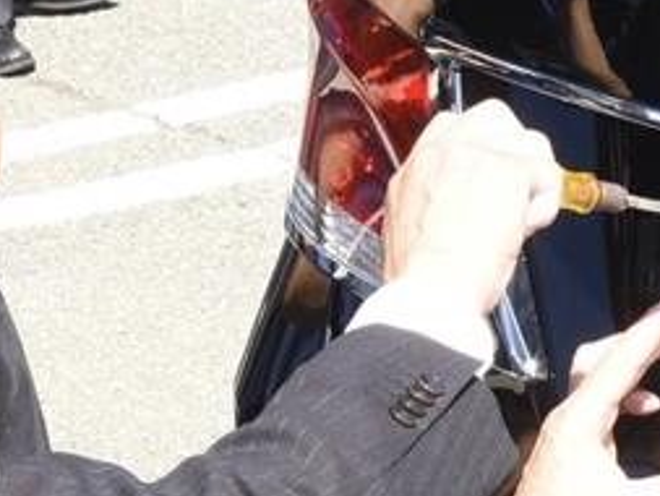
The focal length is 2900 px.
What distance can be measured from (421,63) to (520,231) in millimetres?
633

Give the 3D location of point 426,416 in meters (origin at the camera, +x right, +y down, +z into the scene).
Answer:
(0.06, 0.10, 1.79)

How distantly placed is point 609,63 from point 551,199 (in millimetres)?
400

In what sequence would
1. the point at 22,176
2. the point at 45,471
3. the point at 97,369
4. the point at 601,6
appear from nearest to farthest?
1. the point at 45,471
2. the point at 601,6
3. the point at 97,369
4. the point at 22,176

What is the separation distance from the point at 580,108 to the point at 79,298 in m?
2.53

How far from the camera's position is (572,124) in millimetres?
2303

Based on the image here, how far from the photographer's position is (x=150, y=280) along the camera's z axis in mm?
4804

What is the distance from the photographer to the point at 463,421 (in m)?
1.81

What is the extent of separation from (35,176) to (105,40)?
896 mm

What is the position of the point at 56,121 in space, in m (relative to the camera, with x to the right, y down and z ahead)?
(-0.53, -0.24, 5.60)

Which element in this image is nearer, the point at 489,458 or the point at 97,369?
the point at 489,458

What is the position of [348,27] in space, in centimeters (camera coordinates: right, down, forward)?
(2, -20, 258)

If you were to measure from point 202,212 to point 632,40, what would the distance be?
2874 millimetres

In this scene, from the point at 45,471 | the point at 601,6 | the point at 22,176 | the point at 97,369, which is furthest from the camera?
the point at 22,176

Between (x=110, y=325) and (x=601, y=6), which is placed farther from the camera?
(x=110, y=325)

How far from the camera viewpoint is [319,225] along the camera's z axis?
2.66 meters

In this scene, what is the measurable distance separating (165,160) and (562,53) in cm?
310

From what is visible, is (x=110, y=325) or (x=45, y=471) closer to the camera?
(x=45, y=471)

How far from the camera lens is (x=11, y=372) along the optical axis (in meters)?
3.18

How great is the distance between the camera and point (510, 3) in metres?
2.33

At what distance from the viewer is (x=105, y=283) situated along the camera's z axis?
4799 mm

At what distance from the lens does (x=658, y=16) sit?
7.28 ft

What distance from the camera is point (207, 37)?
6.12 m
